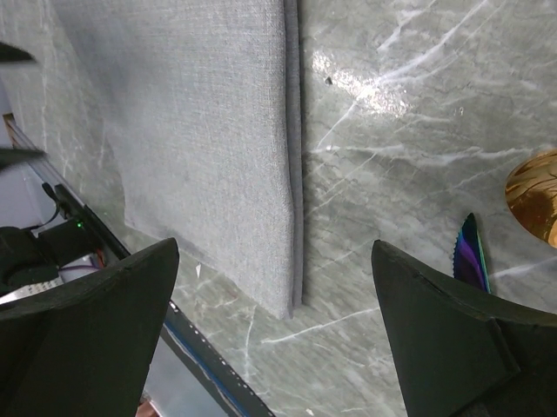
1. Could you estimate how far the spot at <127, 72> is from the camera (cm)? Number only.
29
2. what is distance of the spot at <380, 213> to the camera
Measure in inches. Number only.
7
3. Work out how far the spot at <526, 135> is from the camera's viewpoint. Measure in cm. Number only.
13
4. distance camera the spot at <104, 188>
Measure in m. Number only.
0.45
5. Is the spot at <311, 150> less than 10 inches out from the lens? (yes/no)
yes
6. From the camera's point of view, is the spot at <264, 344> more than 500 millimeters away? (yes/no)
no
